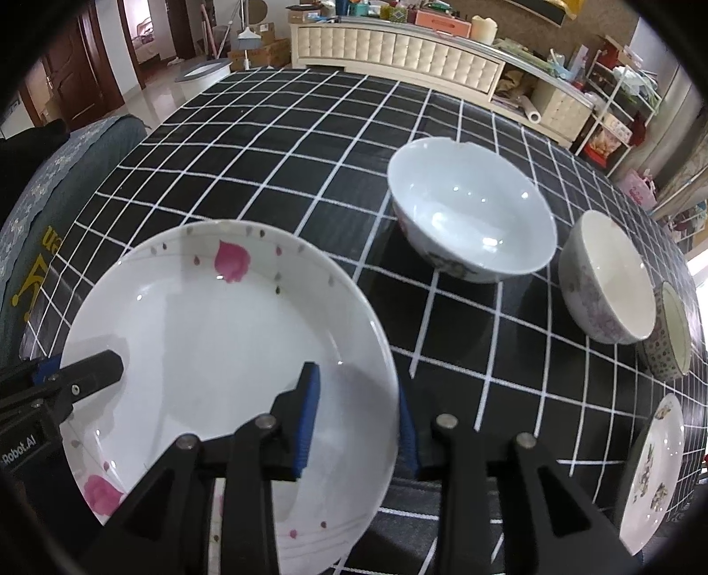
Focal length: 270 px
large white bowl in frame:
yep
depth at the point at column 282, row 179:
202mm
